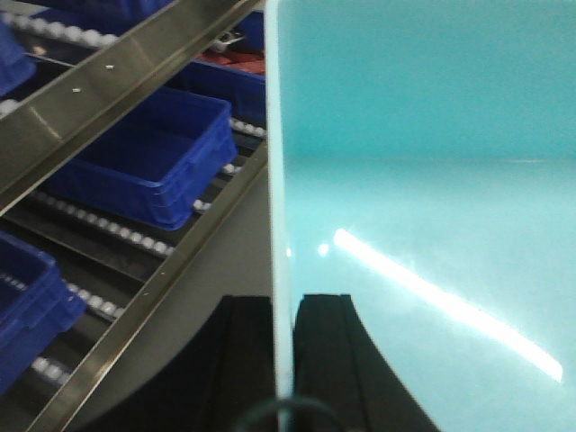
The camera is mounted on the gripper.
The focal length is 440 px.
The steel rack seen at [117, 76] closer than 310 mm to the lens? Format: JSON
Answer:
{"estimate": false}
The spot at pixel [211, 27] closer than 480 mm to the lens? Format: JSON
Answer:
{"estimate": false}
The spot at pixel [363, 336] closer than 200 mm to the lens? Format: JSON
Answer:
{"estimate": true}
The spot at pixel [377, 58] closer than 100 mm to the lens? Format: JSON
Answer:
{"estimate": false}
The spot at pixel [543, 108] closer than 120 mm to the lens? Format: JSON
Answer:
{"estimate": false}
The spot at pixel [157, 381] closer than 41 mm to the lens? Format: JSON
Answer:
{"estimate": false}
